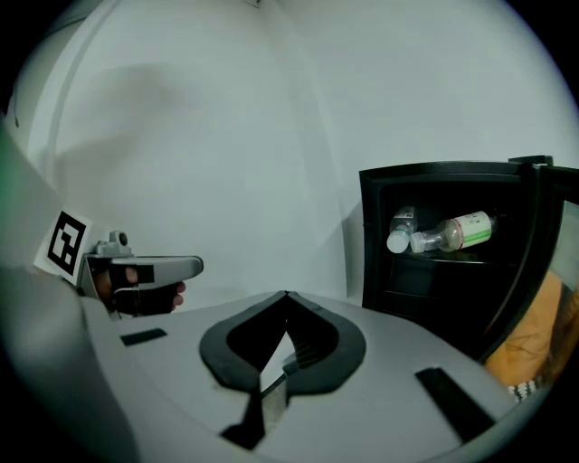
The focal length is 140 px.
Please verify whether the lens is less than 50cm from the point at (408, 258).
yes

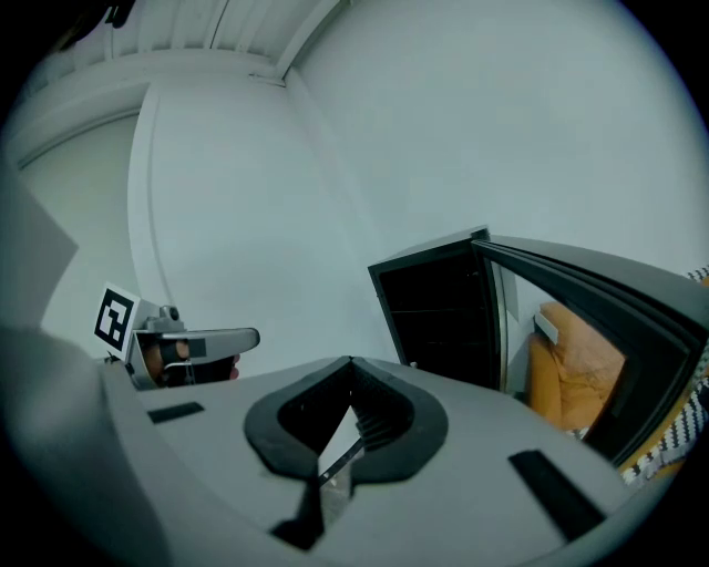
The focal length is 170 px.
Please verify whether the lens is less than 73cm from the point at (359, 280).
no

